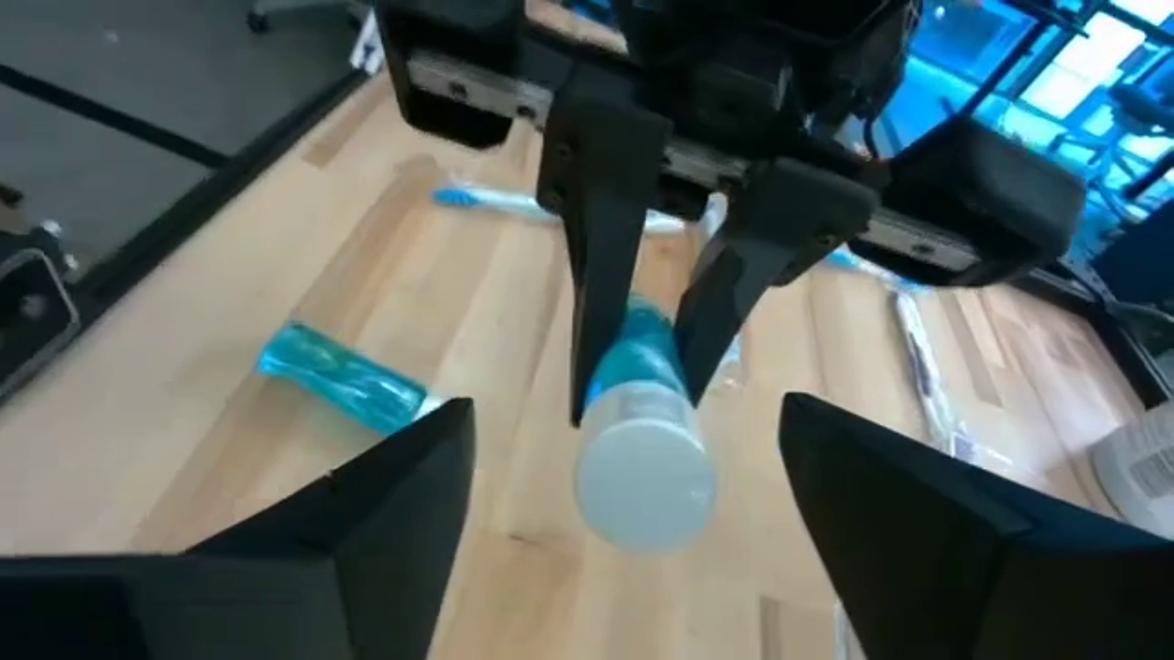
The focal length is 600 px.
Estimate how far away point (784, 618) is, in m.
0.275
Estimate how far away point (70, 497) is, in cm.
20.9
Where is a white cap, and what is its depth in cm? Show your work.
Position in the image: (646, 475)
Opposite edges: (576, 466), (712, 466)
Span in pixels = 712 - 576 = 136 px
True span ~ 2.1 cm
Distance from the camera = focal length * true span / span in pixels = 600 * 2.1 / 136 = 9.3 cm
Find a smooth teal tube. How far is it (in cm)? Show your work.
Position in the image: (376, 395)
Opposite edges: (330, 401), (355, 352)
Span in pixels = sqrt((355 - 330)**2 + (401 - 352)**2) = 55 px
True span ~ 2.4 cm
Distance from the camera = focal length * true span / span in pixels = 600 * 2.4 / 55 = 26.2 cm
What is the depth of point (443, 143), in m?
0.425
